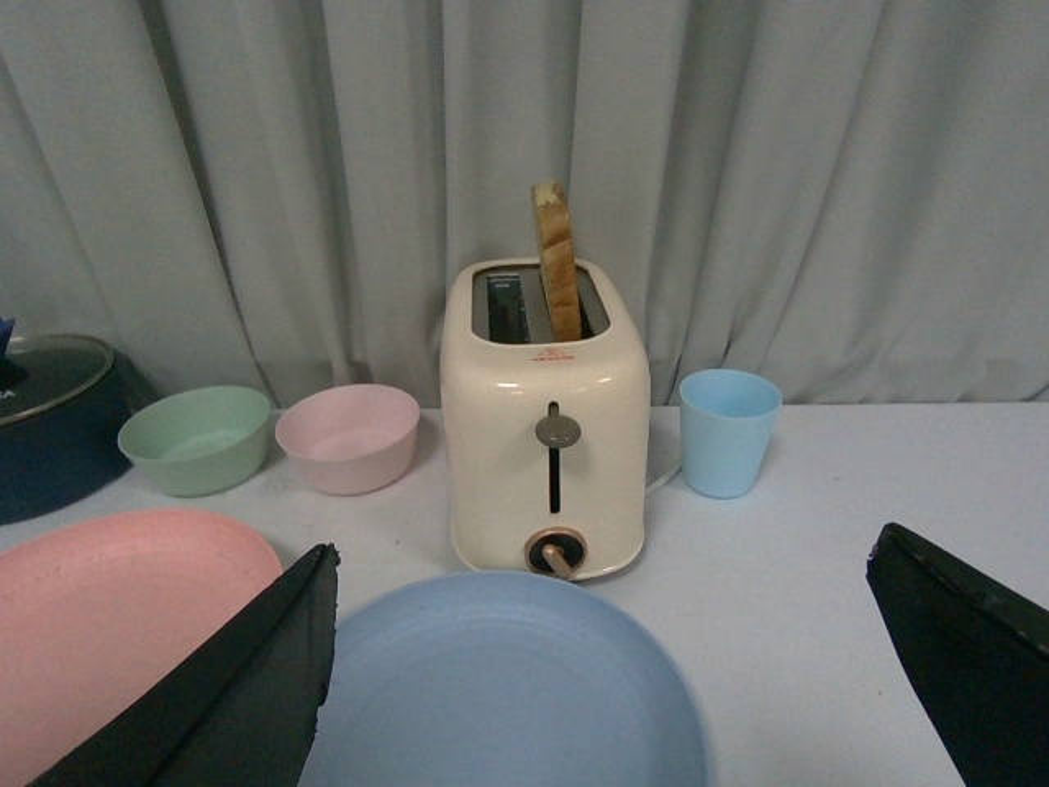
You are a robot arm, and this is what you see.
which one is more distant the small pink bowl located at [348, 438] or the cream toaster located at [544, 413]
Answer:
The small pink bowl.
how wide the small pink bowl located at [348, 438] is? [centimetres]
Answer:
About 11.5 centimetres.
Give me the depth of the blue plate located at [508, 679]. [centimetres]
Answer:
About 37.1 centimetres.
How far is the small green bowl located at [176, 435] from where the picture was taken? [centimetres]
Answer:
About 58.0 centimetres.
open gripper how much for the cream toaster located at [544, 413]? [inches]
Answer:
About 4.7 inches.
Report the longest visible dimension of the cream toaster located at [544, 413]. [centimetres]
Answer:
About 18.2 centimetres.
